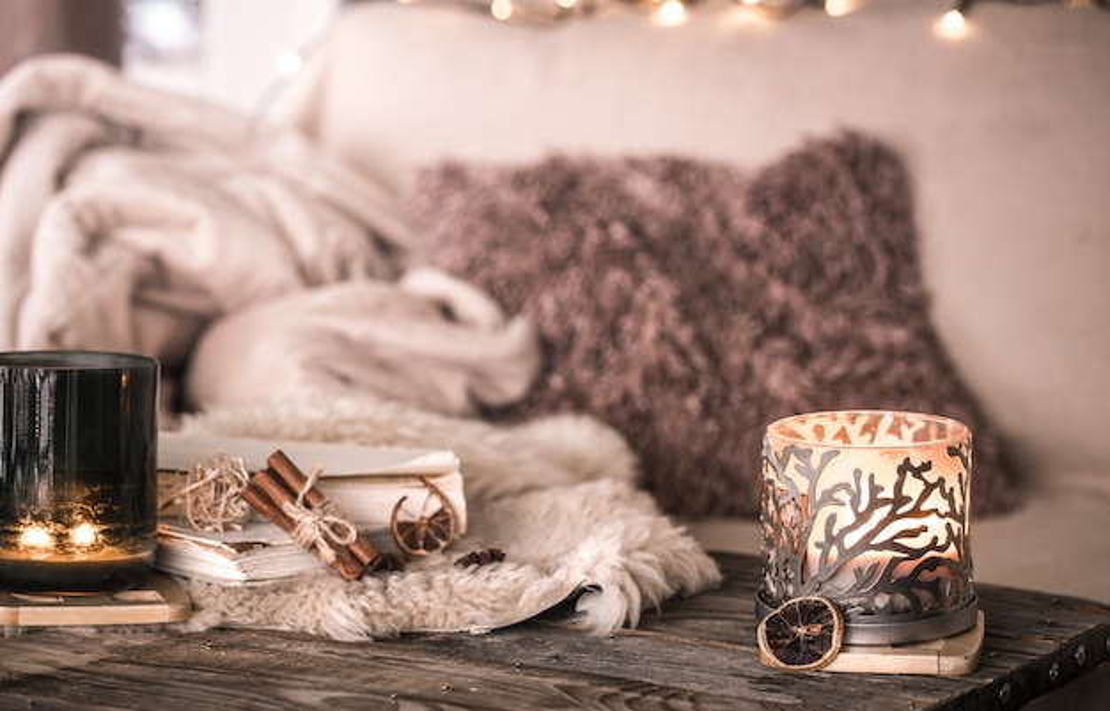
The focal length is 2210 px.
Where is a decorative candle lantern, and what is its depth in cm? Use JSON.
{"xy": [871, 522], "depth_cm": 113.6}
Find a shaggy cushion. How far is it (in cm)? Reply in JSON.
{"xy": [708, 298], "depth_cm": 168.8}
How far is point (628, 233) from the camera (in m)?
1.698
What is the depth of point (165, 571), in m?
1.256
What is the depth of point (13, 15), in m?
2.000
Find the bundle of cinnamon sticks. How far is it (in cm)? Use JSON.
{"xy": [311, 518], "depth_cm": 121.8}
